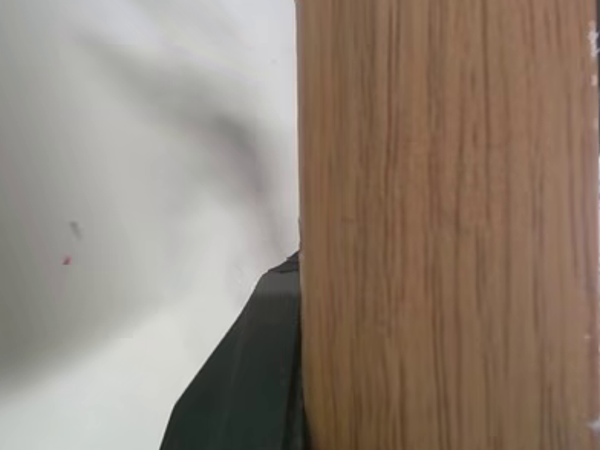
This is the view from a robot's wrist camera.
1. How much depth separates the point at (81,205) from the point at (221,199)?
~0.123 m
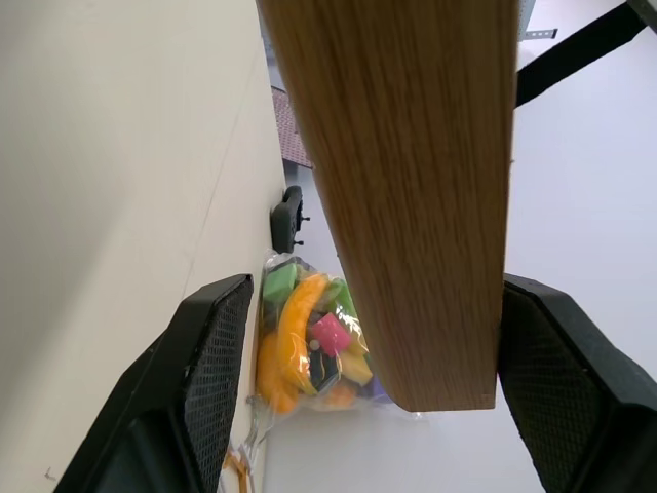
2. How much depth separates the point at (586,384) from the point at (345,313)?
~0.424 m
